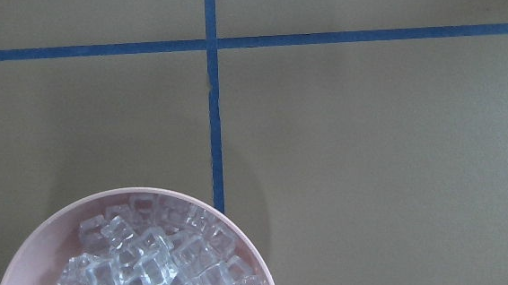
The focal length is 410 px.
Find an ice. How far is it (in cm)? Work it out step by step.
Location: (103, 278)
Edges: (88, 281), (118, 273)
Span in the image = √((118 − 88)² + (281 − 273)²) = 31 px
Actual span ≈ 2.5 cm
Depth = focal length × actual span / span in the image = 410 × 2.5 / 31 = 33.1 cm
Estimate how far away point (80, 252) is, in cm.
34.8
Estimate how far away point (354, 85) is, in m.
0.393
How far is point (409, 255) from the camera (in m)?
0.386
